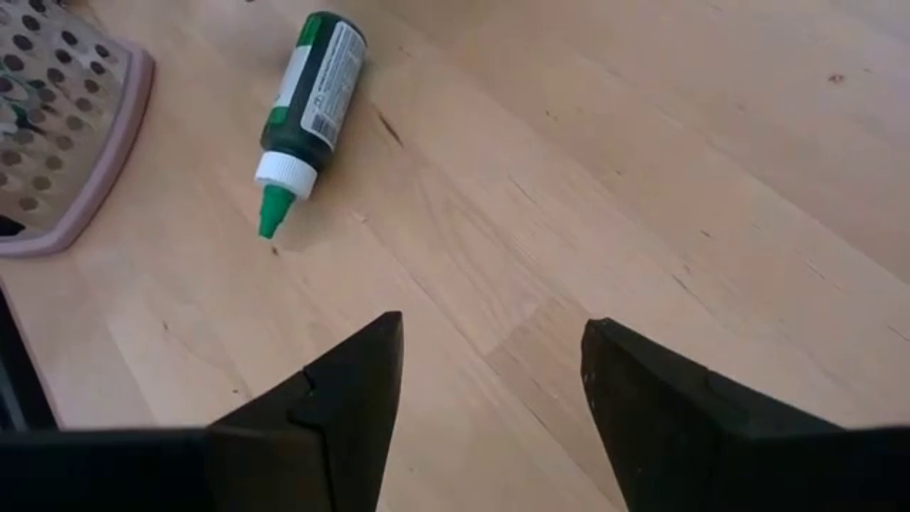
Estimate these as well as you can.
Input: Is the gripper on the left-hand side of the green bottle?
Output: no
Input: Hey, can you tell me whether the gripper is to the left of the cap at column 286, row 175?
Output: no
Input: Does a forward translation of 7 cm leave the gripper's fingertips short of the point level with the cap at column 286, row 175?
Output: yes
